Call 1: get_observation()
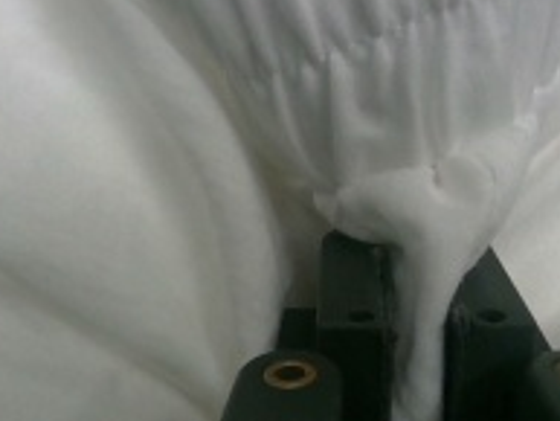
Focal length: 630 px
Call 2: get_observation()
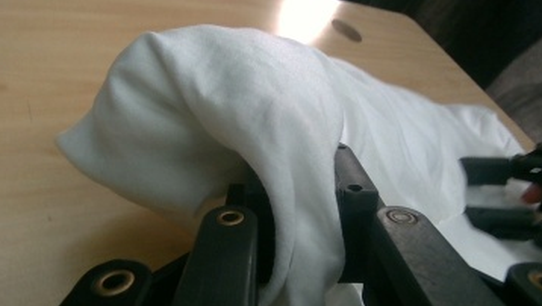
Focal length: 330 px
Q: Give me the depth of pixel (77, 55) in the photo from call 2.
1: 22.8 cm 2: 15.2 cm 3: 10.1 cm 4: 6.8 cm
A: 1
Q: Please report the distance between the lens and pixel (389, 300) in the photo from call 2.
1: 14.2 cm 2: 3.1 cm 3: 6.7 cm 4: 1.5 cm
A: 3
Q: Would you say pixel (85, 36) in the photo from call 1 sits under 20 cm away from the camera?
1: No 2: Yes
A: 2
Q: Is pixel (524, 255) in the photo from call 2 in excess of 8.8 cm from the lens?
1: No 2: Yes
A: 2
